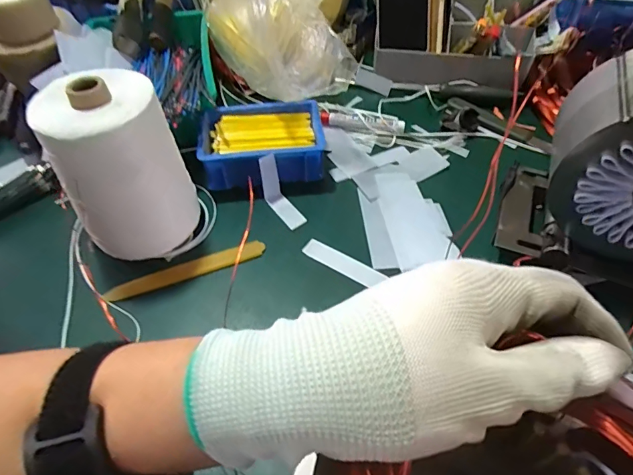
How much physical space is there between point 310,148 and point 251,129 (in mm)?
85

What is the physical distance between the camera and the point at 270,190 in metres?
0.51

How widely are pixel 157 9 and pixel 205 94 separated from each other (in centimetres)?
19.6

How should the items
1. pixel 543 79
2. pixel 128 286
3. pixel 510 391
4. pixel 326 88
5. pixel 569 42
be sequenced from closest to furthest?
1. pixel 510 391
2. pixel 128 286
3. pixel 326 88
4. pixel 543 79
5. pixel 569 42

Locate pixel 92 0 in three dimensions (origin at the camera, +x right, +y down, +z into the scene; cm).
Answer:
(-33.4, -35.4, 64.5)

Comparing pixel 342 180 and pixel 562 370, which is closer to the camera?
pixel 562 370

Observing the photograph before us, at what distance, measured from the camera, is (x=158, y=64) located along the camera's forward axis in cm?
57.2

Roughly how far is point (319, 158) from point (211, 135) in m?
0.14

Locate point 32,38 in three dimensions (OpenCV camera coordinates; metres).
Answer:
(-0.360, -0.252, 0.546)

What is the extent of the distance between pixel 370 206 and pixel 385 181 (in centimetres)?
4.4

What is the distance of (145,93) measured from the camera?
1.218ft

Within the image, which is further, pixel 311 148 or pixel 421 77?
pixel 421 77

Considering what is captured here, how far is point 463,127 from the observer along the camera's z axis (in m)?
0.58

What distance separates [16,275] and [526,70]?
0.70m

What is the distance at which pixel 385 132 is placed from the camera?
23.06 inches

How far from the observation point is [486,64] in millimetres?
617

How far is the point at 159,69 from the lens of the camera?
0.56m

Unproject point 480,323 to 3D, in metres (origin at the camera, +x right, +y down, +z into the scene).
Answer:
(0.059, 0.031, 0.155)

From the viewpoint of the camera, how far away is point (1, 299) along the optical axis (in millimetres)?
492

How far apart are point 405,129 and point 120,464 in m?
0.52

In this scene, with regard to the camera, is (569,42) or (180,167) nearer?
(180,167)

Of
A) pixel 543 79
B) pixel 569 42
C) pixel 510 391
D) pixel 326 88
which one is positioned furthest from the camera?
pixel 569 42

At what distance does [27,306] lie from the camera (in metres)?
0.52
